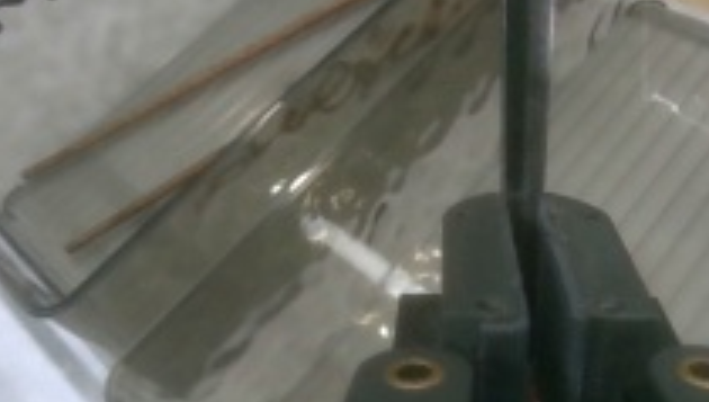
Which one's further back, pixel (315, 15) or the thin dark utensil at (531, 15)?

pixel (315, 15)

From where the camera is, is pixel (346, 130) the more distant one compared to pixel (211, 305)? True or false?

true

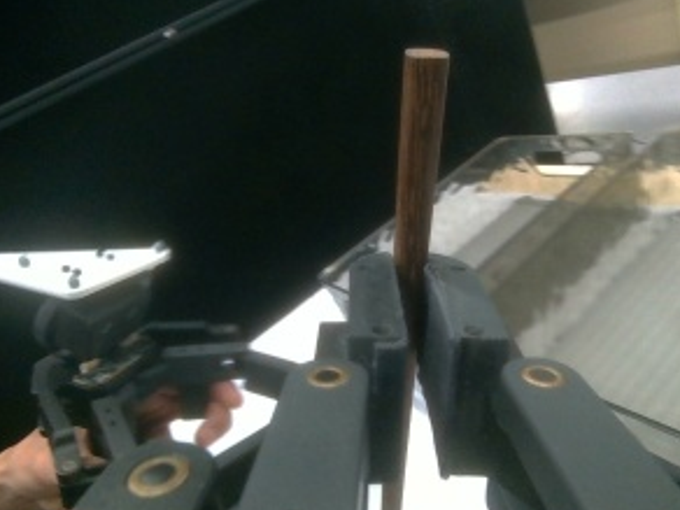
Which one's further back, pixel (10, 57) or pixel (660, 408)?

pixel (10, 57)

From where the camera is, is pixel (231, 261) the more distant one compared to pixel (669, 82)? True or false?

false

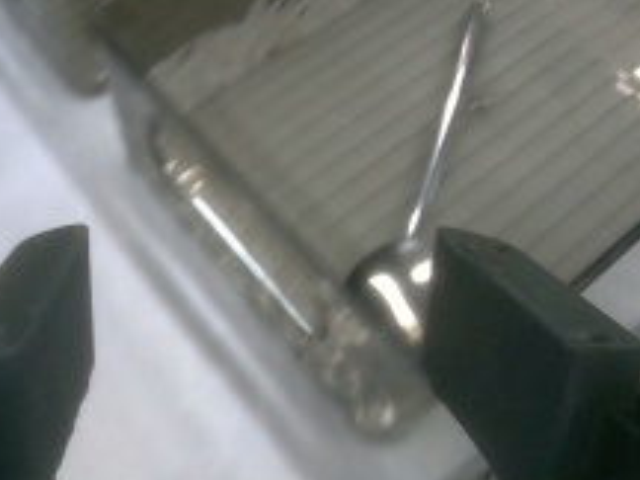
Which one's further back, pixel (244, 197) or pixel (128, 152)?

pixel (128, 152)

From where the camera is, is the metal spoon at (440, 164) the more distant one compared to pixel (517, 422)? True or false?

true

